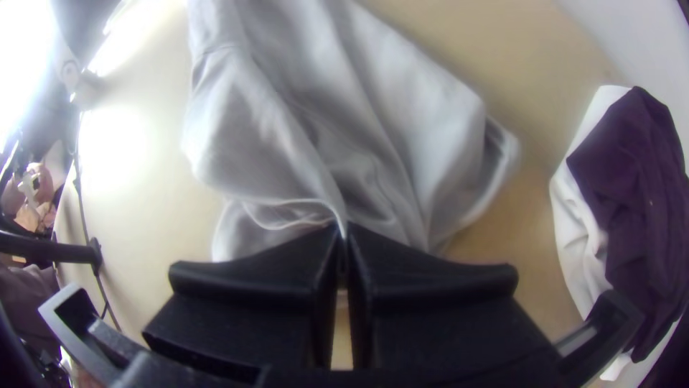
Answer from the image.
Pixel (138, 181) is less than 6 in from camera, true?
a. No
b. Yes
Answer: a.
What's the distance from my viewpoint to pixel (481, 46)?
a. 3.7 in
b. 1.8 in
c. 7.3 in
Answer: c.
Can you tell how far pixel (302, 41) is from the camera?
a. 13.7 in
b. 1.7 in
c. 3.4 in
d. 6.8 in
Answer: d.
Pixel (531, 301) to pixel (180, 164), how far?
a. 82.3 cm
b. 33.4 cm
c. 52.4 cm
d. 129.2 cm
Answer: b.
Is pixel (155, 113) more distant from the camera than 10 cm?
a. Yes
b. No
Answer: a.
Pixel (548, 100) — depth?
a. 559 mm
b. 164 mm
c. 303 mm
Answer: b.
